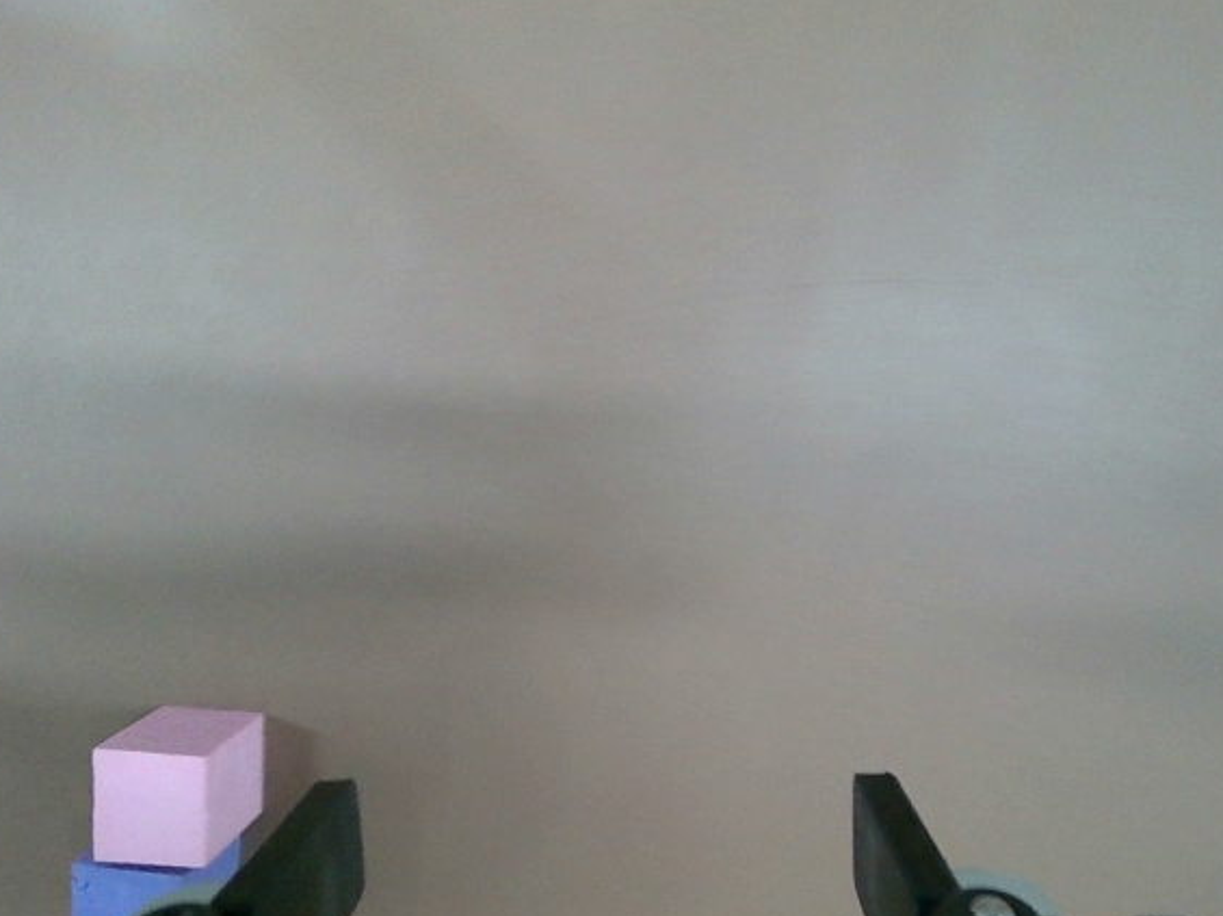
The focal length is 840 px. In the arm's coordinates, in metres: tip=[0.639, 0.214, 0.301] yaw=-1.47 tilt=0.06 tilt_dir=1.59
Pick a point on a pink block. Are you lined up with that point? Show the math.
Pink block: at (180, 776)
Spot straight below the gripper: (672, 527)
Gap right in the image ≈ -0.253 m
Gap up in the image ≈ -0.119 m
Image right, in the arm's axes = (cos(yaw), sin(yaw)) = (cos(-1.47), sin(-1.47)) = (0.101, -0.995)
Image up, in the arm's axes = (-sin(yaw), cos(yaw)) = (0.995, 0.101)
Move = gap right * image right + gap up * image up = -0.253 * (0.101, -0.995) + (-0.119) * (0.995, 0.101) = (-0.144, 0.240) m
New position = tip + move = (0.639, 0.214) + (-0.144, 0.240) = (0.495, 0.454) m
Length of the move = sqrt((-0.144)^2 + 0.240^2) = 0.280 m
Lined up (within 0.02 m)? 0.280 >= 0.02, so no
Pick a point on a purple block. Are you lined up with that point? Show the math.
Purple block: at (113, 895)
Spot straight below the gripper: (672, 527)
Gap right in the image ≈ -0.284 m
Gap up in the image ≈ -0.177 m
Image right, in the arm's axes = (cos(yaw), sin(yaw)) = (cos(-1.47), sin(-1.47)) = (0.101, -0.995)
Image up, in the arm's axes = (-sin(yaw), cos(yaw)) = (0.995, 0.101)
Move = gap right * image right + gap up * image up = -0.284 * (0.101, -0.995) + (-0.177) * (0.995, 0.101) = (-0.205, 0.265) m
New position = tip + move = (0.639, 0.214) + (-0.205, 0.265) = (0.434, 0.479) m
Length of the move = sqrt((-0.205)^2 + 0.265^2) = 0.335 m
Lined up (within 0.02 m)? 0.335 >= 0.02, so no
